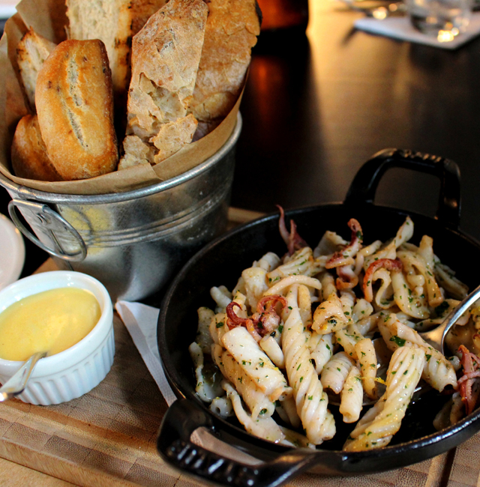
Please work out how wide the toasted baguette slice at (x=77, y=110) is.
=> Approx. 4.3 cm.
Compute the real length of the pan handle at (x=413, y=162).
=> Approx. 6.3 cm.
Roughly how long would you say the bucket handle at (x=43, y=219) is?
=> Approx. 5.4 cm.
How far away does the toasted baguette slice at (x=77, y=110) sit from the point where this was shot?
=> Approx. 41.3 cm.
